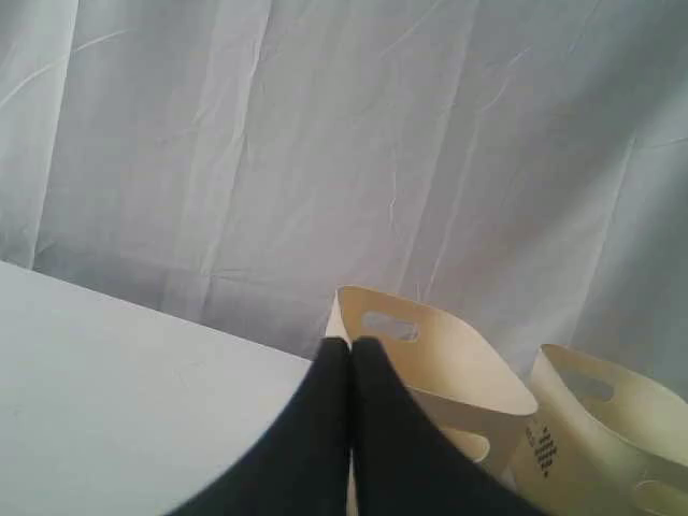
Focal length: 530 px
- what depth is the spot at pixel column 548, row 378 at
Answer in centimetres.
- 59.4 centimetres, roughly.
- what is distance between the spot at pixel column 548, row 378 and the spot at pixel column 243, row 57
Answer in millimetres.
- ~570 millimetres
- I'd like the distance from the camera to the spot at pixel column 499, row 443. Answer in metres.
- Roughly 0.432 metres from the viewpoint.
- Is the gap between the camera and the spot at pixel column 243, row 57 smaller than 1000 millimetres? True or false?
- True
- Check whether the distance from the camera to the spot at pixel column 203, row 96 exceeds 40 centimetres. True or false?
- True
